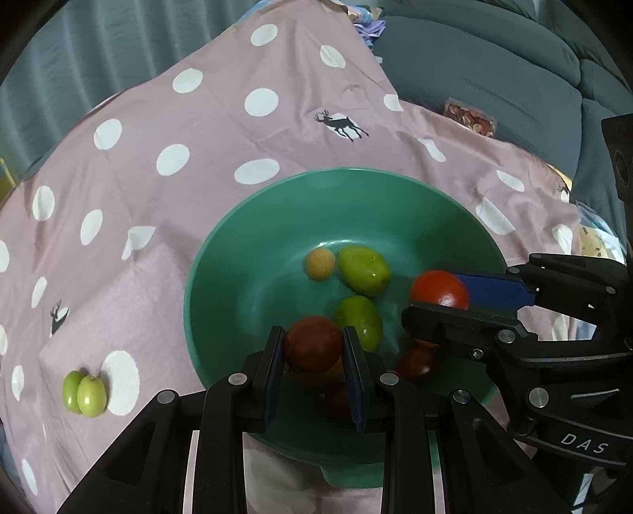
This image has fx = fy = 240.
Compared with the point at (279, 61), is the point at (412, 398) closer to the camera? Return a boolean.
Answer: True
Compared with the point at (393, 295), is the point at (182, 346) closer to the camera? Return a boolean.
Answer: True
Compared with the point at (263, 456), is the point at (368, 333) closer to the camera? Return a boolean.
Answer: False
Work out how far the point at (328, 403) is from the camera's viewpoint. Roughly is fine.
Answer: 139 mm.
